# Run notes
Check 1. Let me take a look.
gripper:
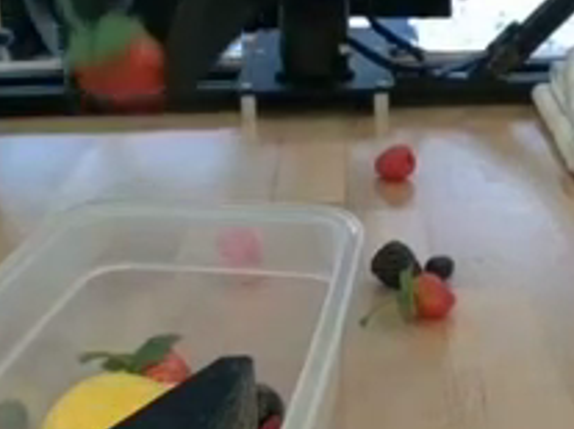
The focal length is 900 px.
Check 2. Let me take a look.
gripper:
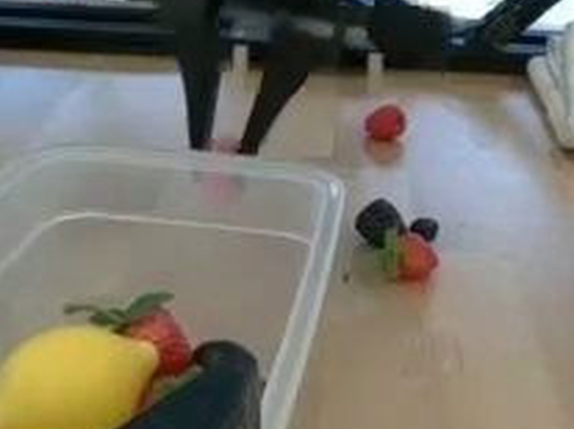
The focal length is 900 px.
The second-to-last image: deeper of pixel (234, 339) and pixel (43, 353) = pixel (234, 339)
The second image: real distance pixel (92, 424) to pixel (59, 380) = 1.8 cm
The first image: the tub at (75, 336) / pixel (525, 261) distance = 23.9 cm
